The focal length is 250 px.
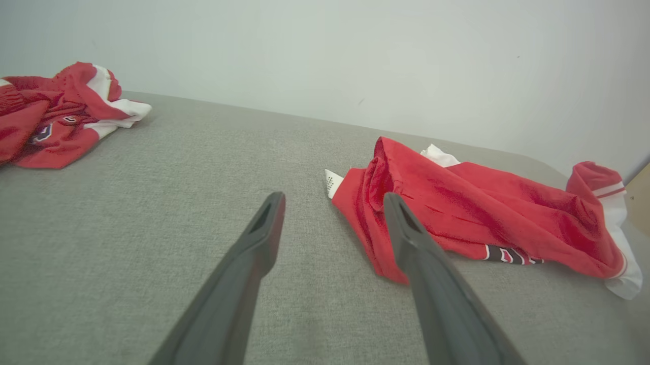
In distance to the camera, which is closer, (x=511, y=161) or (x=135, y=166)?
(x=135, y=166)

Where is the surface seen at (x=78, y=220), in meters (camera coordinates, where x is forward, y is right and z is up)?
(0.180, -0.191, -0.021)

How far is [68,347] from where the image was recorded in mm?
127

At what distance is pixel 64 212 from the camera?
18.2 centimetres

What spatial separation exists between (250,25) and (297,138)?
13.45 inches

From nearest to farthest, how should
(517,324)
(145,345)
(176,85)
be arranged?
(145,345) → (517,324) → (176,85)

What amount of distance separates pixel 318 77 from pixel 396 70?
0.197m

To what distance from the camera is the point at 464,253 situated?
229mm

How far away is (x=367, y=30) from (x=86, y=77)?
51.9cm

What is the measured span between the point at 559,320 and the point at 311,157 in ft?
0.997

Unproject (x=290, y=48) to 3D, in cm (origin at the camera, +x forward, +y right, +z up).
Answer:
(54.4, -7.9, 32.8)

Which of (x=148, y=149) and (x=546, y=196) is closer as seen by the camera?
(x=148, y=149)

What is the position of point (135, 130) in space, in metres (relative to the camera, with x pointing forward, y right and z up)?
(0.285, -0.228, 0.077)

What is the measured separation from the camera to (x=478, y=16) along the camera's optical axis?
1.826ft

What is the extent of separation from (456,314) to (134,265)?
0.199m

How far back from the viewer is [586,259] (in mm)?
234

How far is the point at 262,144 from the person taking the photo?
0.313 m

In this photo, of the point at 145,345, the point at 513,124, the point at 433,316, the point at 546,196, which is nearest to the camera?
the point at 433,316

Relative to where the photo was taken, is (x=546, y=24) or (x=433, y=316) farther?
(x=546, y=24)

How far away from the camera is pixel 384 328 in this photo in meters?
0.176

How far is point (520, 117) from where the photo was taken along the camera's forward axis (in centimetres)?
73.7

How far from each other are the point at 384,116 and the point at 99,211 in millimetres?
635

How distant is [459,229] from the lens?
23.0 centimetres
